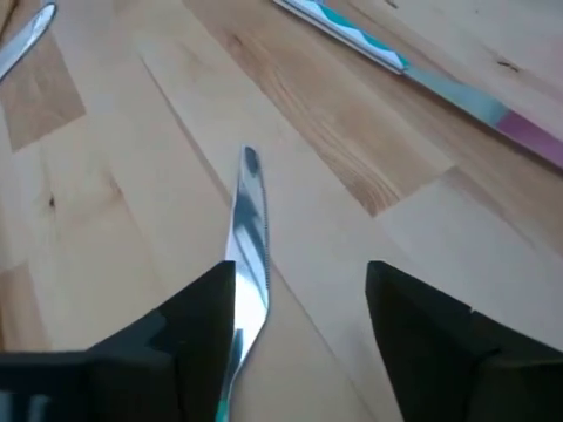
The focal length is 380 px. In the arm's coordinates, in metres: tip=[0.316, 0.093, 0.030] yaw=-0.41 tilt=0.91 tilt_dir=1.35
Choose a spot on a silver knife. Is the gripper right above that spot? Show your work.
Silver knife: at (246, 239)
Going straight down, the gripper lands at: (318, 312)
Error right in the picture ≈ -0.028 m
Error up in the picture ≈ 0.032 m
Picture right, in the arm's axes = (cos(yaw), sin(yaw)) = (cos(-0.41), sin(-0.41)) = (0.917, -0.399)
Picture up, in the arm's axes = (-sin(yaw), cos(yaw)) = (0.399, 0.917)
Move = error right × picture right + error up × picture up = -0.028 × (0.917, -0.399) + 0.032 × (0.399, 0.917) = (-0.013, 0.041) m
Target = tip + move = (0.316, 0.093) + (-0.013, 0.041) = (0.303, 0.134) m
Distance to move = √((-0.013)² + 0.041²) = 0.043 m
Lined up (within 0.02 m)? 0.043 ≥ 0.02, so no
